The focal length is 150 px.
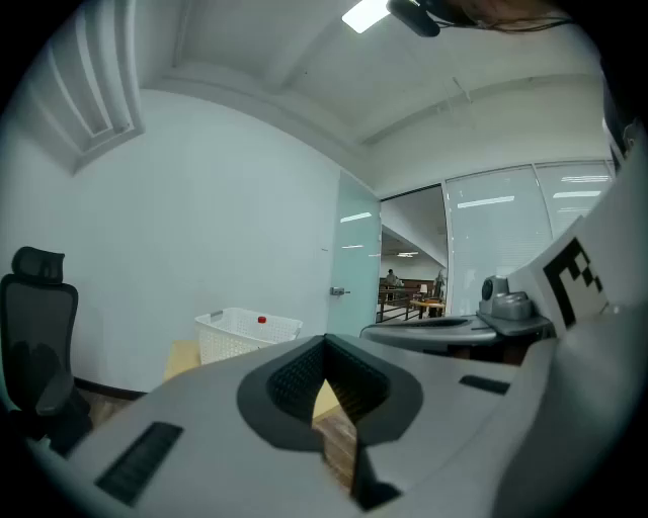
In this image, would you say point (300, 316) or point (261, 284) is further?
point (300, 316)

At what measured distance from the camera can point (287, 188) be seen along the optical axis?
1.340 metres

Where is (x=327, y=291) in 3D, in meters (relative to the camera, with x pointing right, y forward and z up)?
(0.042, 1.581, -0.338)

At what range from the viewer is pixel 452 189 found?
1.427 metres

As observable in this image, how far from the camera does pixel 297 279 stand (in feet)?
4.531

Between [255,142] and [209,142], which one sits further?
[255,142]

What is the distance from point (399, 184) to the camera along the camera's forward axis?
2039 mm

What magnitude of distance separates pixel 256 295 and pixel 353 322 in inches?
46.87

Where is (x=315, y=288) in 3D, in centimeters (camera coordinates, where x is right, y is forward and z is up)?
(-8.0, 149.5, -28.9)

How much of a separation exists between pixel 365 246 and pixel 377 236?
1.096ft

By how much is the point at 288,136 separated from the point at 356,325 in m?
2.315

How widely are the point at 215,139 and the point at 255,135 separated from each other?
1.242 ft

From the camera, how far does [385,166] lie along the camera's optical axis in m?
2.227

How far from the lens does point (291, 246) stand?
1.354m

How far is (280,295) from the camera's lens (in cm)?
127.7

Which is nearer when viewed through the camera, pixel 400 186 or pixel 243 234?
pixel 243 234

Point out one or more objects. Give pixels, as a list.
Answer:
- basket [243,334]

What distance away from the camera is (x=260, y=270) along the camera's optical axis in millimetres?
1181
